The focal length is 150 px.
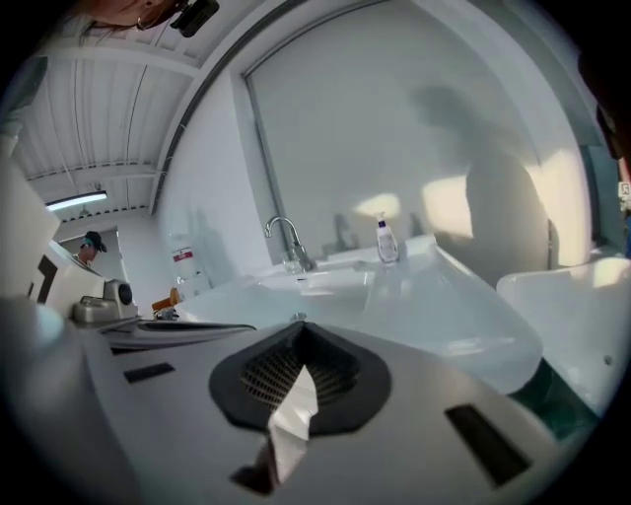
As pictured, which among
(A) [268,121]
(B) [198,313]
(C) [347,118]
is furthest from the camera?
(A) [268,121]

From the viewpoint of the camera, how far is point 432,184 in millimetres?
486

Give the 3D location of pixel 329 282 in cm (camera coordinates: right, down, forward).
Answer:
(6.0, 10.7, 52.8)

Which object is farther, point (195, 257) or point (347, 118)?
point (195, 257)

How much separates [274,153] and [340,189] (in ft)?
1.62

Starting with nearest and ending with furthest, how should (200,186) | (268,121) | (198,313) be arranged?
1. (198,313)
2. (268,121)
3. (200,186)

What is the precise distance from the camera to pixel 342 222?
27.90 inches

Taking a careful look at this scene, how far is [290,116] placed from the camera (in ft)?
2.27

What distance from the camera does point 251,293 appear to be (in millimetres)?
587

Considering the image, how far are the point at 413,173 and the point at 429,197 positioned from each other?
123 millimetres

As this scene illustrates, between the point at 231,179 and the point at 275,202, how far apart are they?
345mm

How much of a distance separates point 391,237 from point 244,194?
80.5cm

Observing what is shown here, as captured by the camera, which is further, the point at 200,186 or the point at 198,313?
the point at 200,186

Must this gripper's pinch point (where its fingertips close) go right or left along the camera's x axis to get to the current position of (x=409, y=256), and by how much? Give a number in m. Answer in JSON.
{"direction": "right", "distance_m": 0.320}

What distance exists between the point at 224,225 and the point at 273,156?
581mm

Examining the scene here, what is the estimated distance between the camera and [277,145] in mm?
775

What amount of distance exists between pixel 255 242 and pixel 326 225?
421 mm

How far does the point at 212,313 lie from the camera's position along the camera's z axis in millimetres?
399

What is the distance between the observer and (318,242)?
0.79 meters

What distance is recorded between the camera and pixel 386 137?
518mm

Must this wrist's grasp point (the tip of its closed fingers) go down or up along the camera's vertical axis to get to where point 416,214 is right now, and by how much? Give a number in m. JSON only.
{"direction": "up", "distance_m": 0.215}

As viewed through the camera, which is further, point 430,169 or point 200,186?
point 200,186

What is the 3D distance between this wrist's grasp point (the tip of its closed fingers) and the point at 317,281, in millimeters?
452

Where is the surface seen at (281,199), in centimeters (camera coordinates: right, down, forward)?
(-18.8, -31.7, 84.7)

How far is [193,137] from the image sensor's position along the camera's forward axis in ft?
3.31

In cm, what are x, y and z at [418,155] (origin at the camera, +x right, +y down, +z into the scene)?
(44.2, -41.0, 48.0)

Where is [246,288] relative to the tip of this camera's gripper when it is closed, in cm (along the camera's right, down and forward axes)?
(-30.1, 11.3, 54.4)
